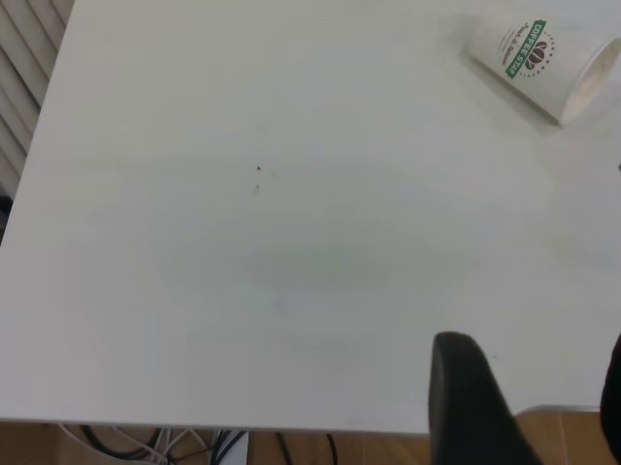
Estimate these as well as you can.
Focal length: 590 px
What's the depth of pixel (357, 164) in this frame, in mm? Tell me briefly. The image puts pixel (357, 164) at a depth of 553mm.
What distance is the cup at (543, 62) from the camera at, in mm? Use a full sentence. In this image, the depth of the cup at (543, 62) is roughly 529mm.
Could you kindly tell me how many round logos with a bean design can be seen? Just one
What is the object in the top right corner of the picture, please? A paper cup on its side
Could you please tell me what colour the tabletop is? The tabletop is white.
